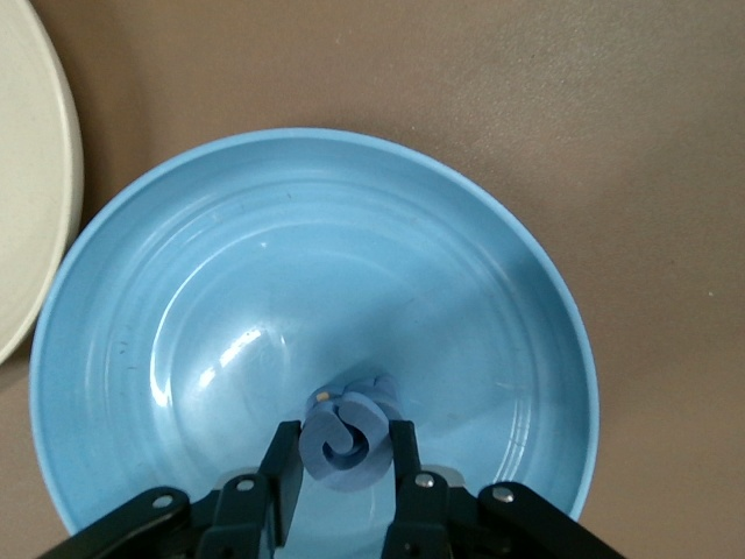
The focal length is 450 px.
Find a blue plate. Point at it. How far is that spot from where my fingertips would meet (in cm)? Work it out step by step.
Where the fingertips would meet: at (345, 445), depth ≈ 16.4 cm
Blue plate: at (234, 292), depth ≈ 17.6 cm
Forward = object depth − fingertip depth = 17.6 − 16.4 = 1.2 cm
Right of the fingertips ≈ -4.4 cm
Down from the fingertips ≈ -5.5 cm
Distance = √(forward² + right² + down²) = √(1.2² + (-4.4)² + (-5.5)²) = 7.1 cm
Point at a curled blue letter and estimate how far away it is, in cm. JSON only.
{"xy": [346, 443], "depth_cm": 14.3}
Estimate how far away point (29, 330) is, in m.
0.158
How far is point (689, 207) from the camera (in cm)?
16.3
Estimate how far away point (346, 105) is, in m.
0.167
